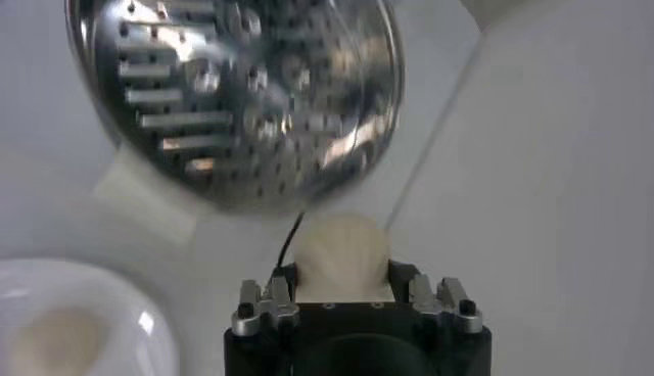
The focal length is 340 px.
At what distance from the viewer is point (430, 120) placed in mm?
692

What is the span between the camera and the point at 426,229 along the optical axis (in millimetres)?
670

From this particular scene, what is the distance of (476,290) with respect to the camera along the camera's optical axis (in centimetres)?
73.7

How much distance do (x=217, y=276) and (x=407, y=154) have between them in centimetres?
41.0

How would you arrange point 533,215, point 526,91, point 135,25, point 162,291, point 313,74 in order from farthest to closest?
point 533,215 > point 526,91 > point 162,291 > point 313,74 > point 135,25

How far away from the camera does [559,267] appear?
86.7 cm

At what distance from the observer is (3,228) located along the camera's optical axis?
37.1 cm

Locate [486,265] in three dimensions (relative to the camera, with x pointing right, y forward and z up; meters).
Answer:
(0.354, 0.754, -0.159)

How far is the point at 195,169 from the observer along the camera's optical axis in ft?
1.09

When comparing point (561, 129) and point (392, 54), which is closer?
point (392, 54)

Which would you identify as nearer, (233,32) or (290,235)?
(233,32)

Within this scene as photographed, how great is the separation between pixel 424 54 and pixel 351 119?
38.4cm

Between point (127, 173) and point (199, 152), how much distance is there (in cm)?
8.3

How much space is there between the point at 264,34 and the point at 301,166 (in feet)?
0.49

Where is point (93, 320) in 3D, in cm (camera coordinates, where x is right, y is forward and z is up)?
(-28.5, 40.2, -15.2)

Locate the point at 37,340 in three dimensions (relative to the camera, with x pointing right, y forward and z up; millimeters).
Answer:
(-332, 378, -166)

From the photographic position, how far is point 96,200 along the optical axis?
0.41 m

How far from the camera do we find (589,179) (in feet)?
2.32

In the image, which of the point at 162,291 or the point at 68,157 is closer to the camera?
the point at 68,157

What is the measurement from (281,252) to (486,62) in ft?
1.95

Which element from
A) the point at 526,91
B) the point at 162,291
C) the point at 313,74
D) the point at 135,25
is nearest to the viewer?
the point at 135,25

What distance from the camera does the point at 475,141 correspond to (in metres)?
0.68

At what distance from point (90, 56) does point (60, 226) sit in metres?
0.23
